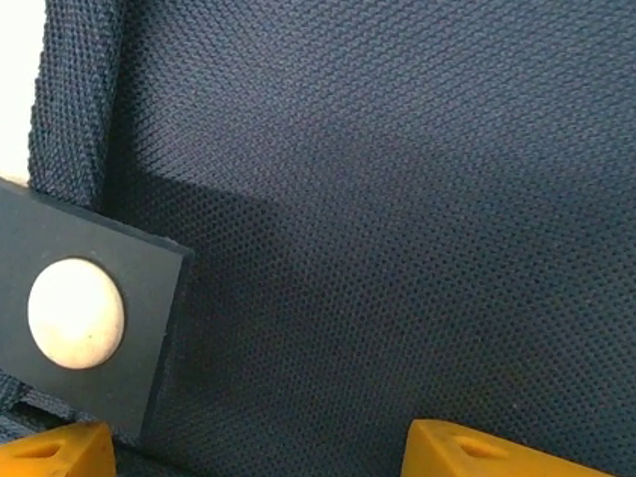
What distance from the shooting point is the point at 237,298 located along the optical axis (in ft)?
0.33

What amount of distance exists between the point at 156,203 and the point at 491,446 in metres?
0.06

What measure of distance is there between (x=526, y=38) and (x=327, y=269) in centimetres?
4.3

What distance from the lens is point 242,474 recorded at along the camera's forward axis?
0.10 metres

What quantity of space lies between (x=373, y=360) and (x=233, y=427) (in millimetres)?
29

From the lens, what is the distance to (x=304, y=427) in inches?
3.94

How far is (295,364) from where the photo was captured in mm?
98

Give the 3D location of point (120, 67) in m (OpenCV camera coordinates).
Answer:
(-0.033, -0.029, 0.096)

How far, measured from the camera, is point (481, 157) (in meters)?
0.09

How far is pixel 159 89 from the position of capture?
0.10 m

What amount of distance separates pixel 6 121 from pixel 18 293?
0.03m

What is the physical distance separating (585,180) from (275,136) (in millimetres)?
44

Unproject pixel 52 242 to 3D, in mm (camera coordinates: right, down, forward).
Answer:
(-39, 1, 84)

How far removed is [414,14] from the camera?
85mm

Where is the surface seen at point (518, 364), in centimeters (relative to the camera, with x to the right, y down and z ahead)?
(2.9, 1.8, 9.0)

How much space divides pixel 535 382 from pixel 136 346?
0.06 meters

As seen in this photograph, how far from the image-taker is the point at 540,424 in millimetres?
91

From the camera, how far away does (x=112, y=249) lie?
0.08 meters
